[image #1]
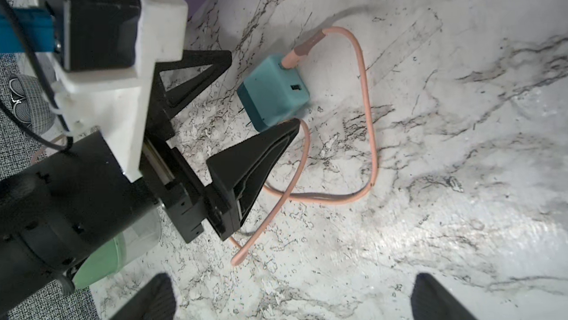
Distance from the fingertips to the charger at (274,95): 14 cm.
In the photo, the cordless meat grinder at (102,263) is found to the left of the gripper.
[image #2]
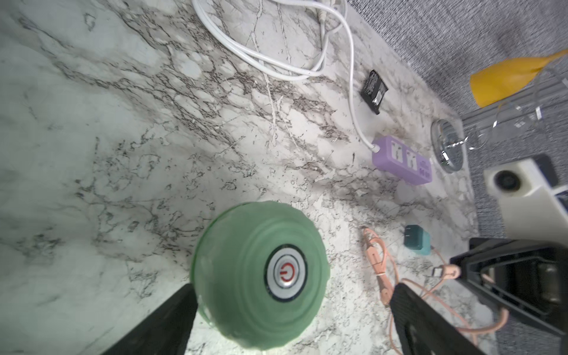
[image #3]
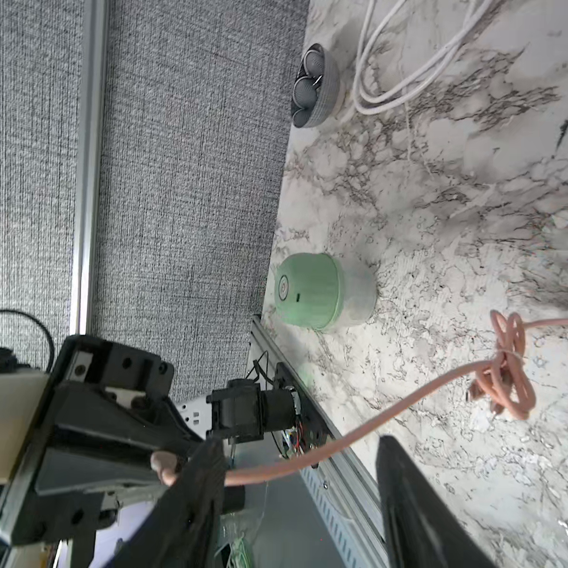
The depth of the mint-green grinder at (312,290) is 36 cm.
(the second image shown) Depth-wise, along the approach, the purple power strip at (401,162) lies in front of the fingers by 27 cm.
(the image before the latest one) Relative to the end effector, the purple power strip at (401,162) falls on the right.
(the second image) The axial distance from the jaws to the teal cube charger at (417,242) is 21 cm.
